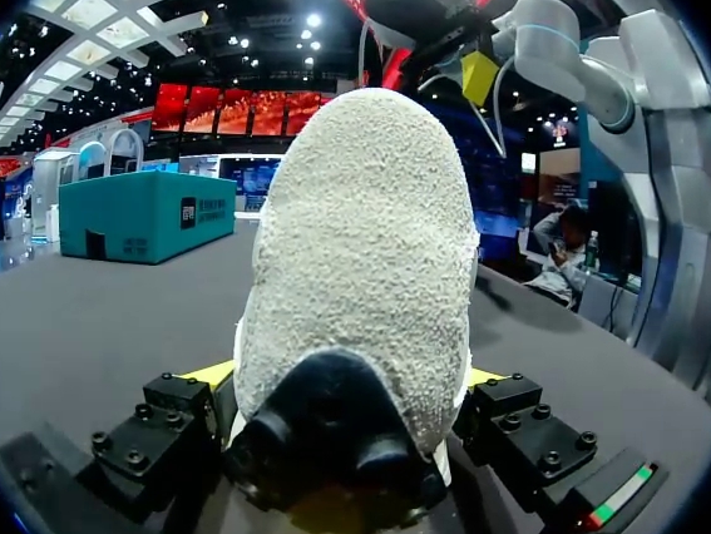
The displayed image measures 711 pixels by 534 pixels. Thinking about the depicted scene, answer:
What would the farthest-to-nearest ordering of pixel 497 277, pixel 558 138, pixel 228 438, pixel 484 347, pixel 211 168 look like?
pixel 211 168 → pixel 558 138 → pixel 497 277 → pixel 484 347 → pixel 228 438

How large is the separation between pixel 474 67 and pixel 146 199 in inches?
16.51

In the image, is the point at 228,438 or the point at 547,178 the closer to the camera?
the point at 228,438

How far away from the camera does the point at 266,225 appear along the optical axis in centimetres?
4.9

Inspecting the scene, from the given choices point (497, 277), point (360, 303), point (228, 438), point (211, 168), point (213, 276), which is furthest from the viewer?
point (211, 168)

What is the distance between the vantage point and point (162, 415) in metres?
0.051

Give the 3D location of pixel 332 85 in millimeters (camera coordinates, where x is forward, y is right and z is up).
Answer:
(4687, -473, 3858)

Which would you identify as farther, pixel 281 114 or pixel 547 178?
pixel 281 114

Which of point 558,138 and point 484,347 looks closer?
point 484,347

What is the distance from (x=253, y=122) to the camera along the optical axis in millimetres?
4651

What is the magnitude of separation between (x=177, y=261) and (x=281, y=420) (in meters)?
0.409

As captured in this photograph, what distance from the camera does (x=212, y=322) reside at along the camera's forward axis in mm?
192

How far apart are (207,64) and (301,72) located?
2.101m

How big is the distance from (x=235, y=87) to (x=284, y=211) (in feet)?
20.528

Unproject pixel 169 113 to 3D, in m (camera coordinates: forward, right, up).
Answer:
(4.054, -4.093, 3.420)

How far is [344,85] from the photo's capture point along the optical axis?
15.193 ft

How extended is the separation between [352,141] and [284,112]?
587.5 centimetres

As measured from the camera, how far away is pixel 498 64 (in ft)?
0.478

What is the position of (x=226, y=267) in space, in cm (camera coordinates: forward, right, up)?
(34.9, -18.5, -0.1)

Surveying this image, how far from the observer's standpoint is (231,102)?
14.392 feet

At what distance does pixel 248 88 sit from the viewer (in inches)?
171.95

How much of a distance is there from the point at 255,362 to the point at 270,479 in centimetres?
3.0

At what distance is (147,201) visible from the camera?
0.288 meters
